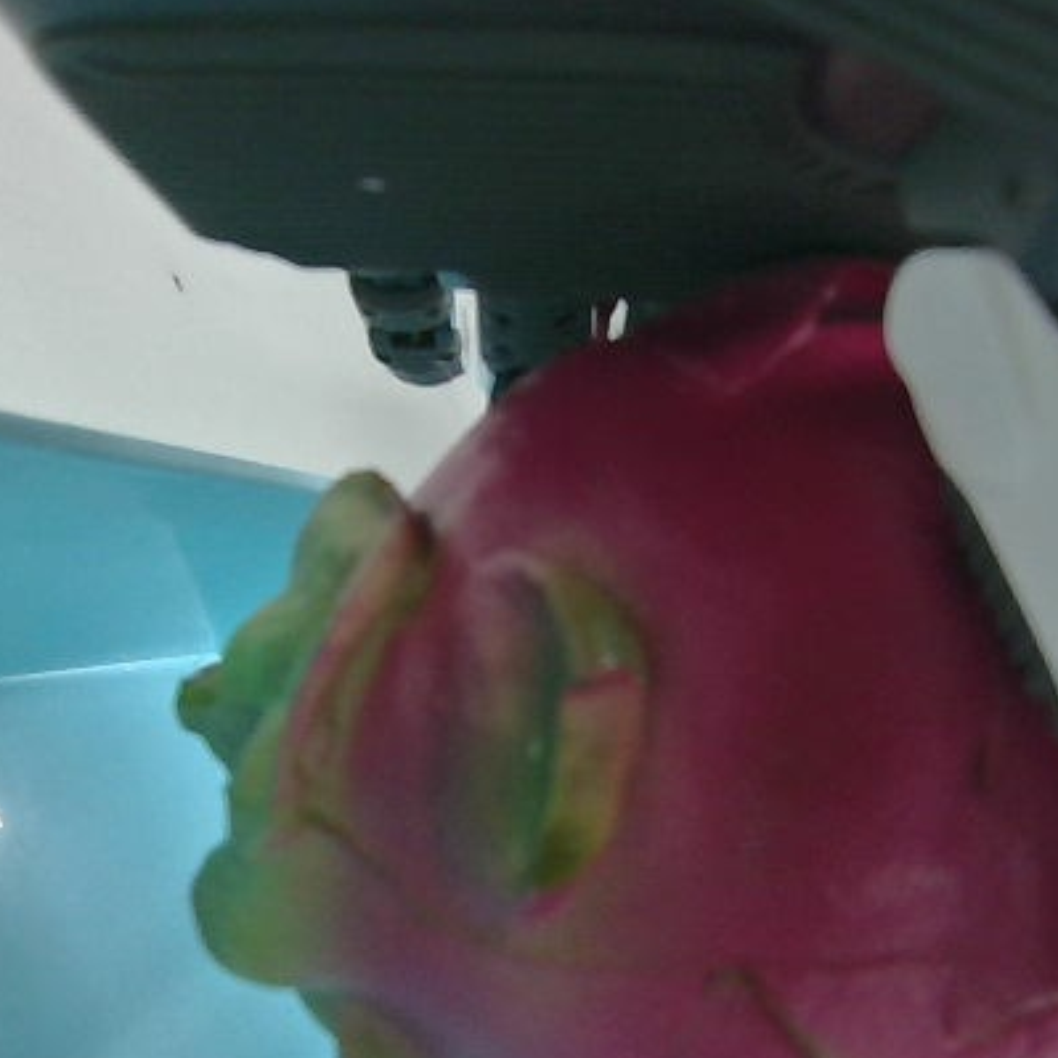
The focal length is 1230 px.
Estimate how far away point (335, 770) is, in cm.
9.9
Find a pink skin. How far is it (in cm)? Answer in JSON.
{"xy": [825, 995], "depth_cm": 8.4}
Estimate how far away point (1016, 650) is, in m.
0.084
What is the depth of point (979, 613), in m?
0.085
